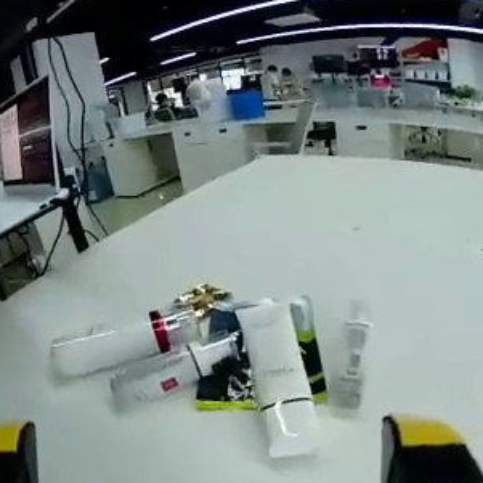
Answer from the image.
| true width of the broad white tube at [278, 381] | 4.4 centimetres |
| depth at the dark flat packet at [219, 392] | 29.3 centimetres |
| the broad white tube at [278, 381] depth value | 25.7 centimetres |
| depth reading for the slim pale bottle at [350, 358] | 26.2 centimetres |
